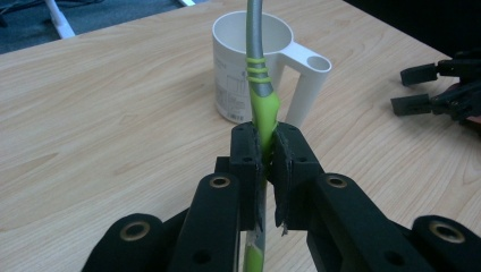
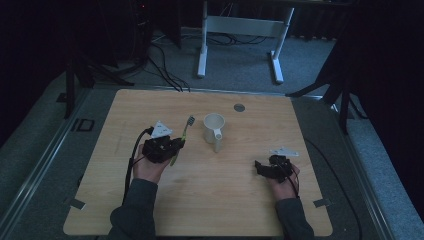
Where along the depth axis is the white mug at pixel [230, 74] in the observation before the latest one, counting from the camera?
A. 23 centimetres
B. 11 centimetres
A
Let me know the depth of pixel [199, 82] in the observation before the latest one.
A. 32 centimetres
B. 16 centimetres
A
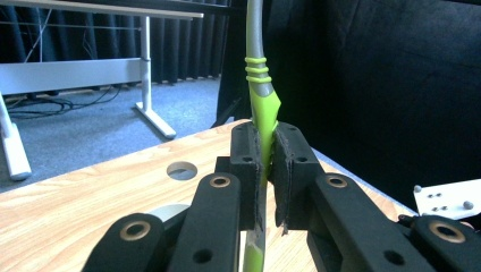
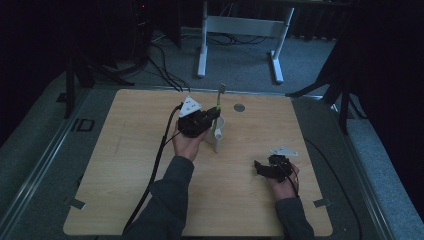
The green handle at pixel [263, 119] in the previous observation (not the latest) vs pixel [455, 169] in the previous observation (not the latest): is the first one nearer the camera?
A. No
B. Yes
B
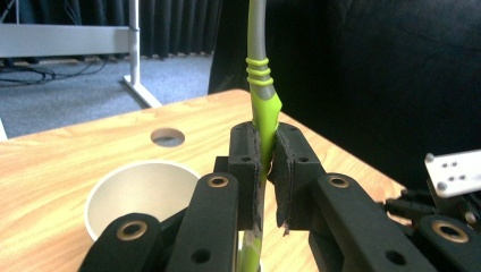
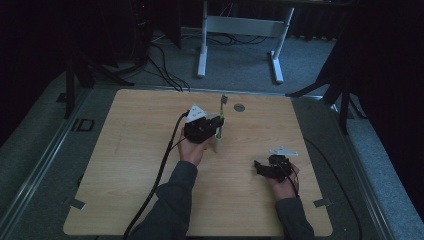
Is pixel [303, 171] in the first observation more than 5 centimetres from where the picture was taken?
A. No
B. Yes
B
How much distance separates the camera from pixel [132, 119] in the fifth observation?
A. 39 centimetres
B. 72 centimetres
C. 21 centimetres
A
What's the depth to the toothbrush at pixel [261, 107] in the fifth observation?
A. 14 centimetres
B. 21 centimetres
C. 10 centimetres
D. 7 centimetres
C
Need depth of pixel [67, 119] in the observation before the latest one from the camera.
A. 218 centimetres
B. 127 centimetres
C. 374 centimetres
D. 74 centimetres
B
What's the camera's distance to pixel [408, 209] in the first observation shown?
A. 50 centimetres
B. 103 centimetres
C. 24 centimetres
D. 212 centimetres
C
